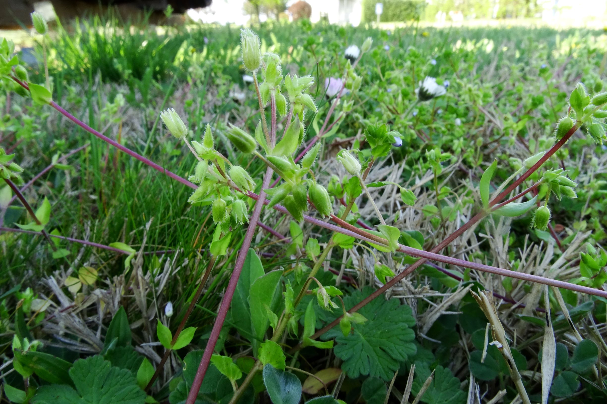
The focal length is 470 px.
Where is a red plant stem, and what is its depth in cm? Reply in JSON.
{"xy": [361, 238], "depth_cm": 8.8}
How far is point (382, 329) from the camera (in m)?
0.111
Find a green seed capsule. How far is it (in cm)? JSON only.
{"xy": [250, 50], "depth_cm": 8.6}
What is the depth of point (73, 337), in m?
0.122
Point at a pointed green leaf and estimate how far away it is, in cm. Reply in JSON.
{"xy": [487, 183], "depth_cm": 9.3}
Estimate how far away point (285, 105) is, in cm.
9.2
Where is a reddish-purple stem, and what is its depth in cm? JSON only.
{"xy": [227, 294], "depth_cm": 9.1}
